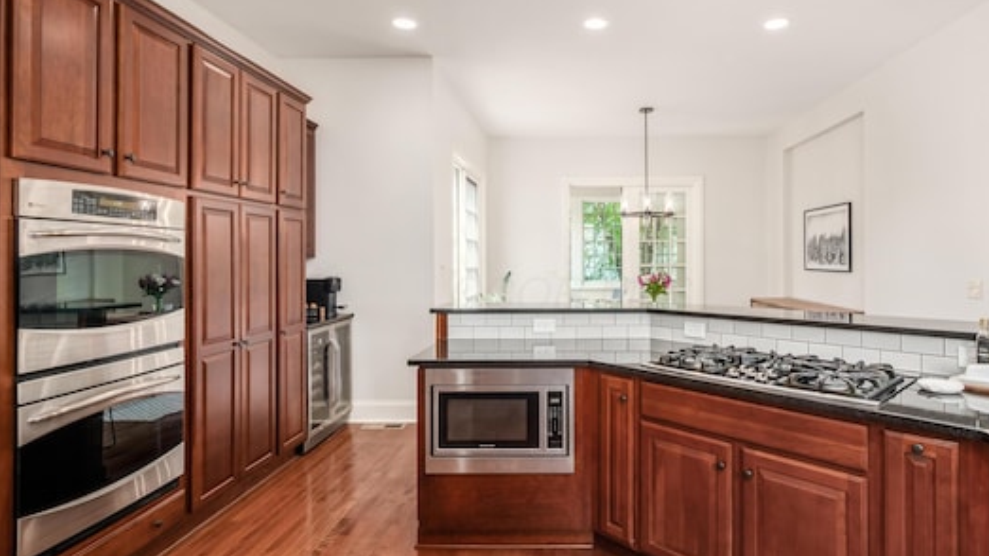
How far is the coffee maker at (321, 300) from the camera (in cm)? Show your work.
Edges: (323, 277), (323, 321)
True size ≈ 31.9 cm
Size in the image = 321 − 277 = 44 px
Focal length ≈ 610 px
Distance from the camera = focal length × true size / size in the image = 610 × 31.9 / 44 = 442.2 cm
